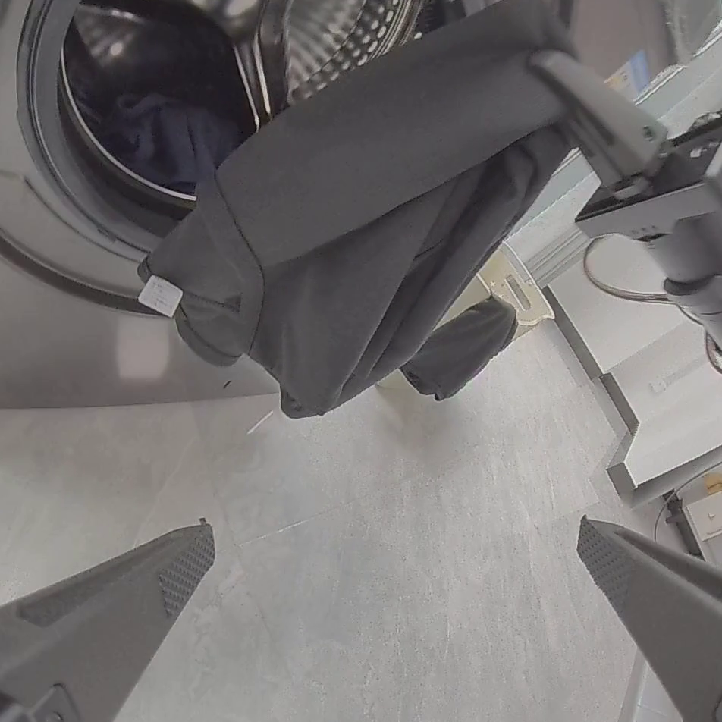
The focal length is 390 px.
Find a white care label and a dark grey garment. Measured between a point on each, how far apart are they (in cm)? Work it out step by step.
White care label: pixel (163, 296), depth ~ 20.7 cm
Dark grey garment: pixel (340, 232), depth ~ 19.0 cm
Difference across the image ~ 11.0 cm
Depth difference = 20.7 - 19.0 = 1.7 cm
Straight-line distance = sqrt(difference across the image**2 + depth difference**2) = sqrt(11.0**2 + 1.7**2) = 11.1 cm
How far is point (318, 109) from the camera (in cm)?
16.0
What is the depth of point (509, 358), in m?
1.552
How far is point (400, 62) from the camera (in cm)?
15.0
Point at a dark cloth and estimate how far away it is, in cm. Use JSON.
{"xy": [173, 143], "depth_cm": 34.1}
